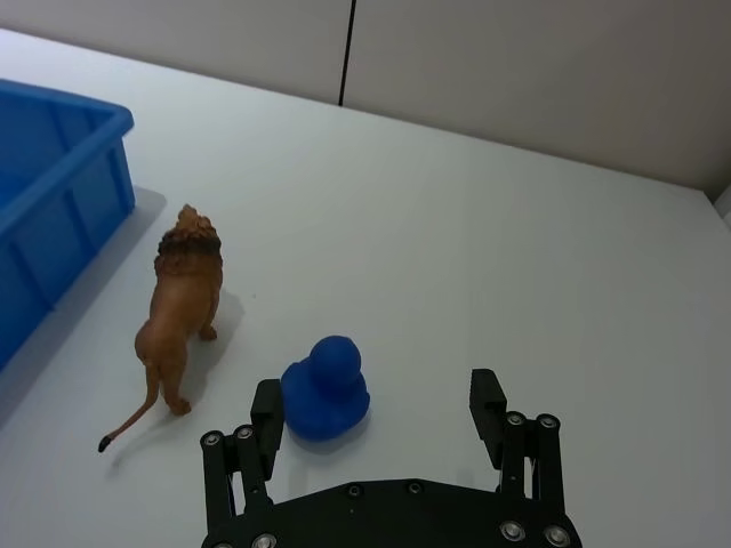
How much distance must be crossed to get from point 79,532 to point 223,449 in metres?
0.10

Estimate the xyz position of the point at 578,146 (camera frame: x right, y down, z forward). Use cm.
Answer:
(23.8, -14.2, 49.6)

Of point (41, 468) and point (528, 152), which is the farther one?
point (528, 152)

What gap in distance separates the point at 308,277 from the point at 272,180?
0.12 meters

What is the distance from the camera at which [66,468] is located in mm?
205

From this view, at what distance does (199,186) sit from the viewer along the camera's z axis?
1.188ft

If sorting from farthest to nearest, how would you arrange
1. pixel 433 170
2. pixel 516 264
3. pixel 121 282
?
pixel 433 170, pixel 516 264, pixel 121 282

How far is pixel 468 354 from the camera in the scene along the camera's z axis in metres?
0.29

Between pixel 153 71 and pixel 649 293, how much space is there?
1.730 ft

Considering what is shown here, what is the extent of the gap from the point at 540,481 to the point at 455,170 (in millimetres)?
354

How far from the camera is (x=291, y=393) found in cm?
22.4

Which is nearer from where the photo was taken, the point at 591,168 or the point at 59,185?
the point at 59,185

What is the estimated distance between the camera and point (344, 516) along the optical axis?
106 mm

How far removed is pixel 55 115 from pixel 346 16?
28.3 centimetres

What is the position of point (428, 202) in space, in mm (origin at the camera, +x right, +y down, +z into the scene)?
(58, -64, 399)

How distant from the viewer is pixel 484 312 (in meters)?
0.32

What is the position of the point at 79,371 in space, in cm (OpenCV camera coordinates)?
(-15.1, 5.2, 23.8)

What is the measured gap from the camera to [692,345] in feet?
1.06

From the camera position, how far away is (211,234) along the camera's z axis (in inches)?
9.13

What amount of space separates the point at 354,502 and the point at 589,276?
317 mm

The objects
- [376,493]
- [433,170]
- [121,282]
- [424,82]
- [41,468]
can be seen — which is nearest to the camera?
[376,493]

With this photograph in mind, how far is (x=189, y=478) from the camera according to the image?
0.692ft
